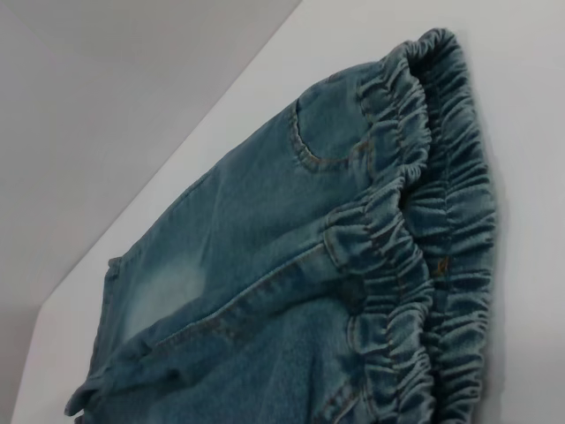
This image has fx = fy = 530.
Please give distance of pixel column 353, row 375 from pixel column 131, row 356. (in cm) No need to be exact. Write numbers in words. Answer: Twenty-three centimetres.
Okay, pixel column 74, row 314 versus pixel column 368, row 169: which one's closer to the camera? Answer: Pixel column 368, row 169.
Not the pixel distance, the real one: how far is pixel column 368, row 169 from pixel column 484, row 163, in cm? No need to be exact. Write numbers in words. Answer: Seven centimetres.
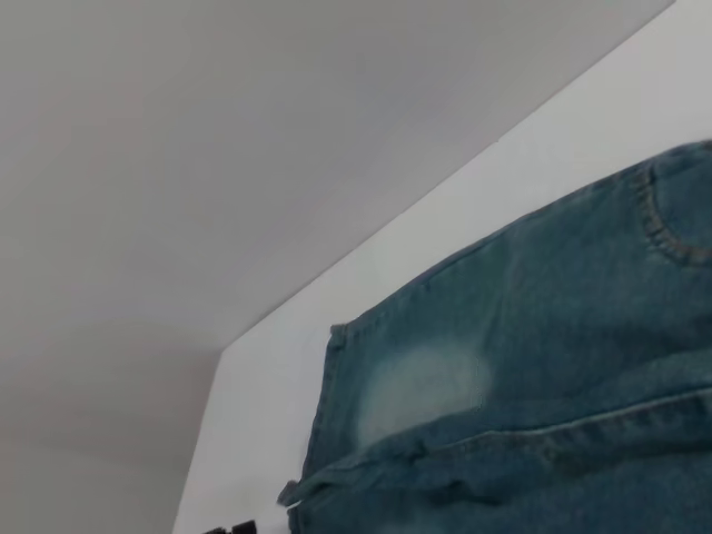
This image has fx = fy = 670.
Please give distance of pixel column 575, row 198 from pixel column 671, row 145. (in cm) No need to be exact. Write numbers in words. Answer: Six centimetres.
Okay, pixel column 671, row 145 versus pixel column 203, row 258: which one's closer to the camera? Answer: Pixel column 671, row 145.
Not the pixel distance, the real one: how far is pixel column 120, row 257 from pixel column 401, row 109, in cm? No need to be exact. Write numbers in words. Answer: Forty-one centimetres.
